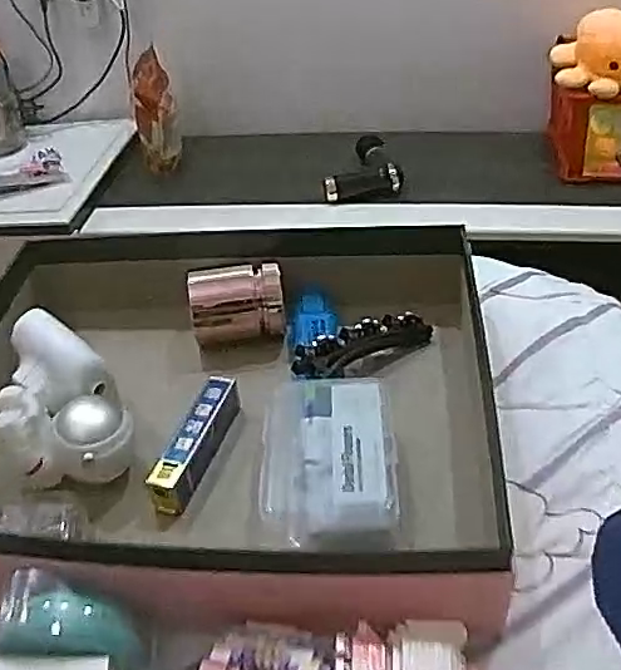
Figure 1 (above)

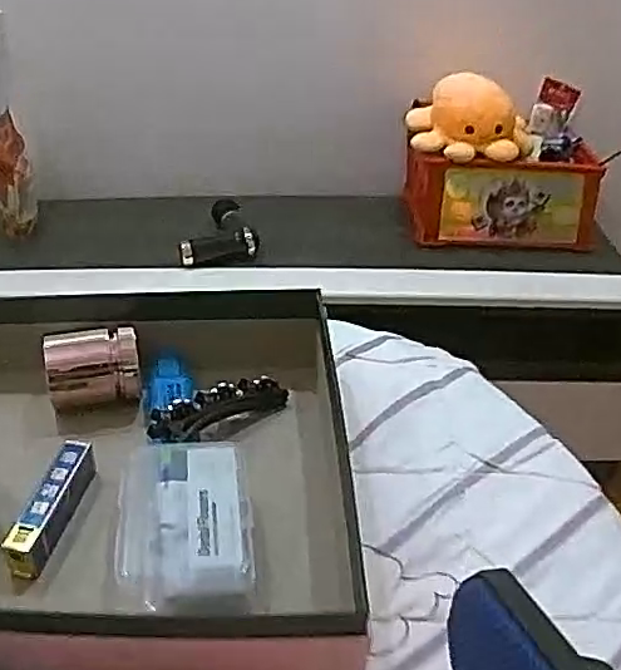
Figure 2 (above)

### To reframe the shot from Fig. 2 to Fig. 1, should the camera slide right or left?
left

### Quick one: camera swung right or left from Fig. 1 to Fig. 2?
right

